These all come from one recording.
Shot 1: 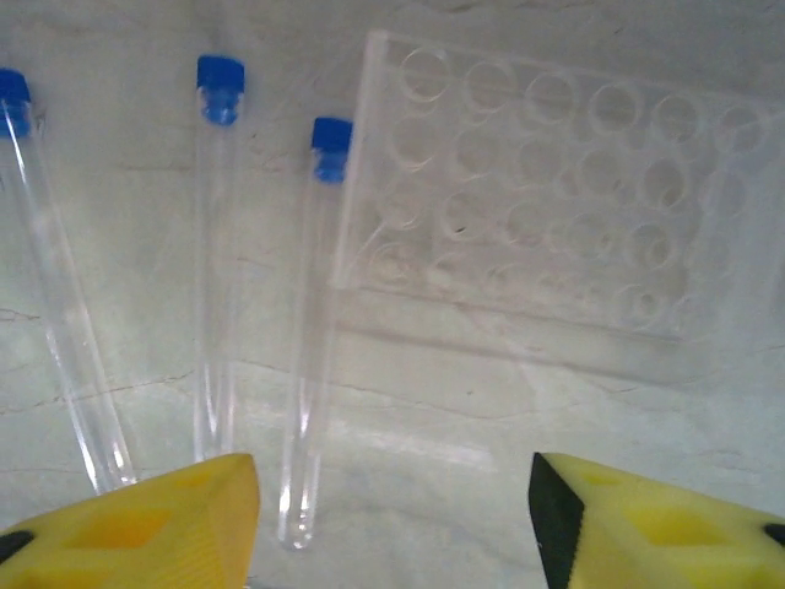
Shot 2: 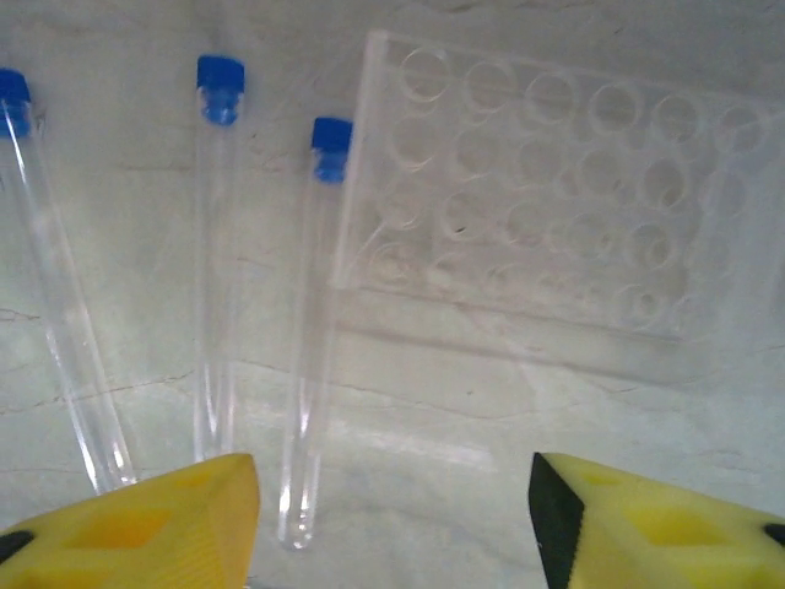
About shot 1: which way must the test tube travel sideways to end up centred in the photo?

right

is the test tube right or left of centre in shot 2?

left

